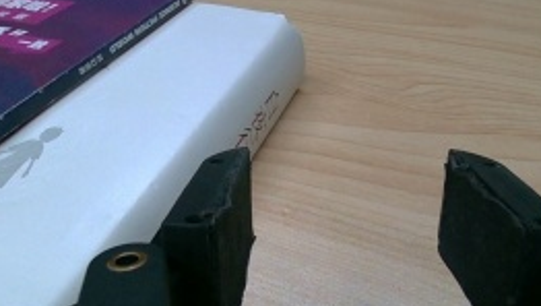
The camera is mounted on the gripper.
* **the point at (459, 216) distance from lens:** 91 millimeters.
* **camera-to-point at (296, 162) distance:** 193 millimeters.
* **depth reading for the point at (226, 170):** 95 millimeters.
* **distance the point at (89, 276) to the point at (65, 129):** 102 millimeters.
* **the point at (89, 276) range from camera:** 69 millimeters.
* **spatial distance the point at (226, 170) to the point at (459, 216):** 50 millimeters.
